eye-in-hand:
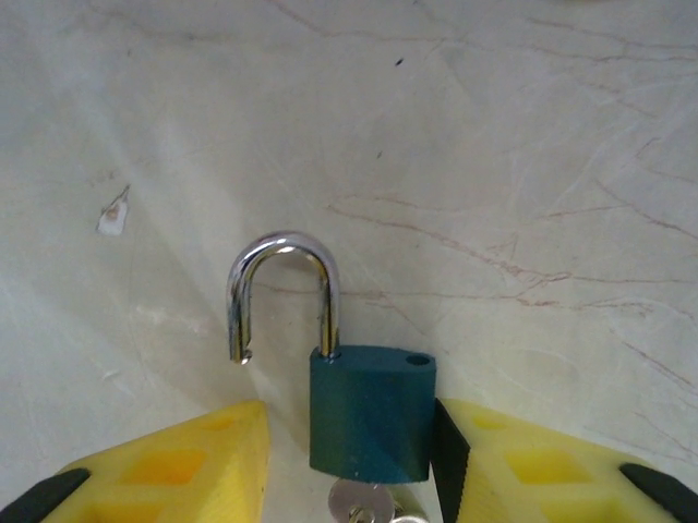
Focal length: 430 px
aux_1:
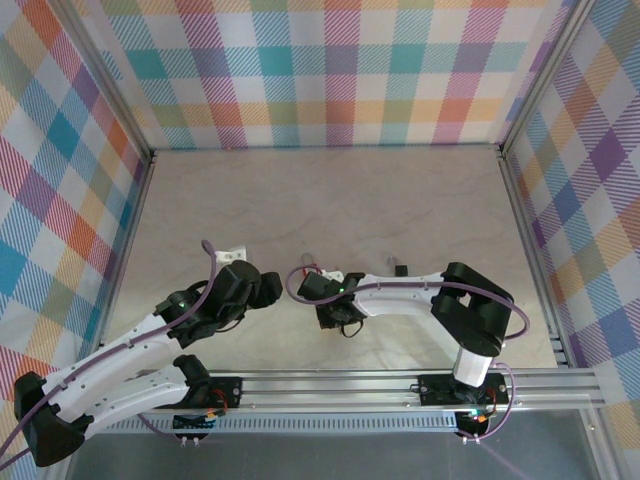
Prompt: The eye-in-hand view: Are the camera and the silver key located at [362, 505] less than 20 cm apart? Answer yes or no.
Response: Yes.

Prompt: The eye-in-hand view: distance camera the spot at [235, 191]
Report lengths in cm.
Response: The image puts the spot at [235, 191] at a depth of 8.4 cm.

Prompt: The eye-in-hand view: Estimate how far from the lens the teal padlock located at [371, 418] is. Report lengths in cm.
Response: The teal padlock located at [371, 418] lies at roughly 8.1 cm from the camera.

